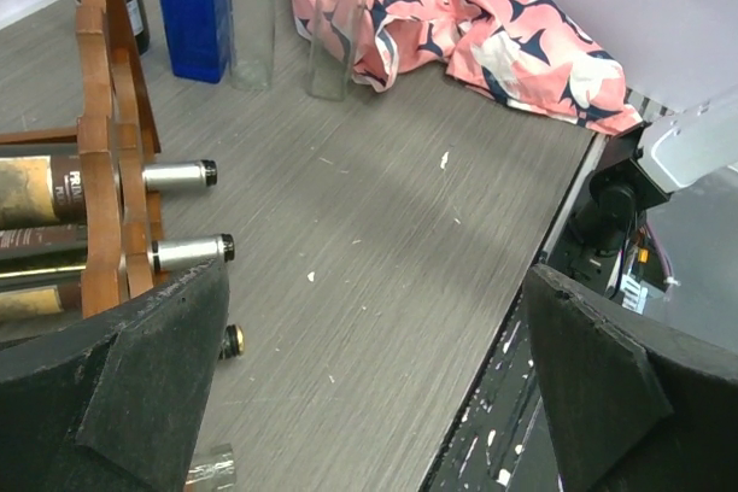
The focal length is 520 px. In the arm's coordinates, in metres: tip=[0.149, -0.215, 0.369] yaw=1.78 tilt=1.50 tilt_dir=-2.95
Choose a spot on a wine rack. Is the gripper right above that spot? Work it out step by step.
Wine rack: at (113, 133)
Going straight down, the gripper lands at: (306, 471)
Error right in the picture ~ -0.134 m
Error up in the picture ~ 0.135 m
Picture right, in the arm's axes = (cos(yaw), sin(yaw)) = (cos(1.78), sin(1.78)) = (-0.208, 0.978)
Picture up, in the arm's axes = (-sin(yaw), cos(yaw)) = (-0.978, -0.208)
Move = error right * picture right + error up * picture up = -0.134 * (-0.208, 0.978) + 0.135 * (-0.978, -0.208) = (-0.104, -0.159) m
New position = tip + move = (0.149, -0.215) + (-0.104, -0.159) = (0.045, -0.374) m
Length of the move = sqrt((-0.104)**2 + (-0.159)**2) = 0.190 m
Lined up (within 0.02 m)? 0.190 >= 0.02, so no
